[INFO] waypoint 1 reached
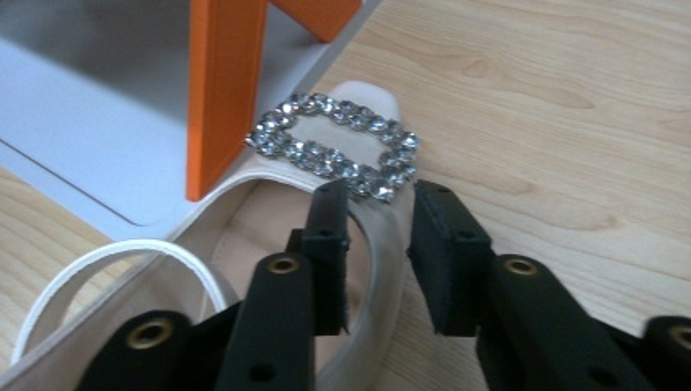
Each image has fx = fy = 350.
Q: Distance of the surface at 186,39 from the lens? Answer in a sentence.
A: The camera sees the surface at 186,39 at a depth of 0.21 m.
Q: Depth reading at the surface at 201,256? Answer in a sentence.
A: The camera's distance to the surface at 201,256 comes out to 0.12 m.
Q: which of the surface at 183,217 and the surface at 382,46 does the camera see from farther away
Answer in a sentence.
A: Between the surface at 183,217 and the surface at 382,46, the one lying at greater depth is the surface at 382,46.
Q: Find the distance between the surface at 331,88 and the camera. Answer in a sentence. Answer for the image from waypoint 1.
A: The z-distance from the camera to the surface at 331,88 is 0.19 m.
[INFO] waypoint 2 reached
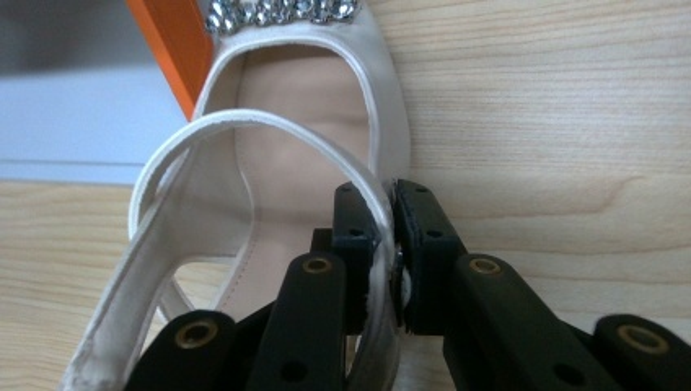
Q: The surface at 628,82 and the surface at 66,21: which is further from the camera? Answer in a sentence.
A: Of the surface at 628,82 and the surface at 66,21, the more distant from the viewpoint is the surface at 66,21.
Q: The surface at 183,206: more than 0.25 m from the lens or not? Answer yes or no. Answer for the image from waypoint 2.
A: no
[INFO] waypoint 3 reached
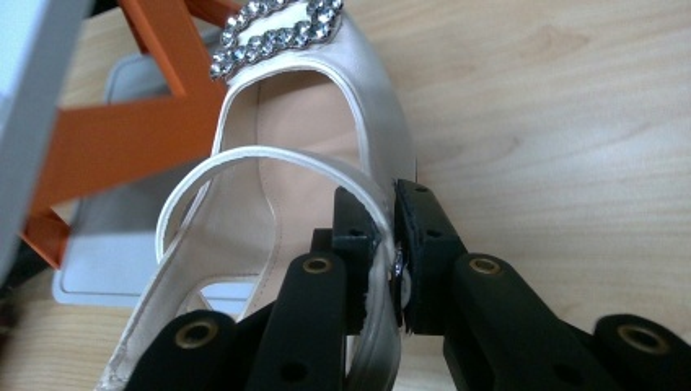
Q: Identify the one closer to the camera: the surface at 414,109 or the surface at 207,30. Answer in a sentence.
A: Checking the surface at 414,109 against the surface at 207,30, the one with less depth is the surface at 414,109.
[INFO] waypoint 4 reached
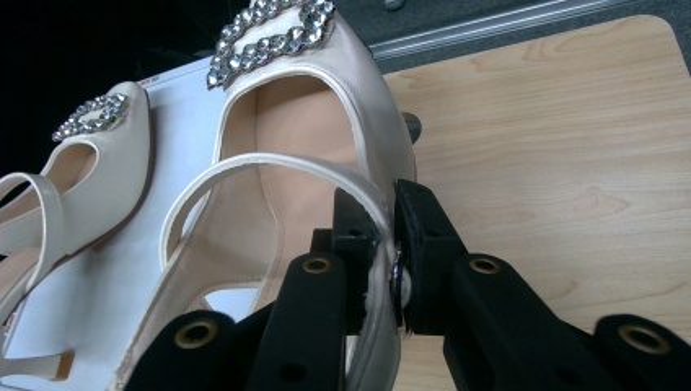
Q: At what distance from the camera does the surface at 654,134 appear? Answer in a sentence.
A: Measured from the camera, the surface at 654,134 is 0.29 m away.
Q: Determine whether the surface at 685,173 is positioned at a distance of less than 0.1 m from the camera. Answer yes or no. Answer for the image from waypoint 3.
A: no
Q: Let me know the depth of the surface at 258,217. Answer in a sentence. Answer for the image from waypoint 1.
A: Measured from the camera, the surface at 258,217 is 0.14 m away.
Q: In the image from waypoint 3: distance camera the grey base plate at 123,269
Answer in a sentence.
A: The grey base plate at 123,269 lies at roughly 0.30 m from the camera.
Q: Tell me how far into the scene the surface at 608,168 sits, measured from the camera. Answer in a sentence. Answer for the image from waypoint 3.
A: The surface at 608,168 lies at roughly 0.19 m from the camera.
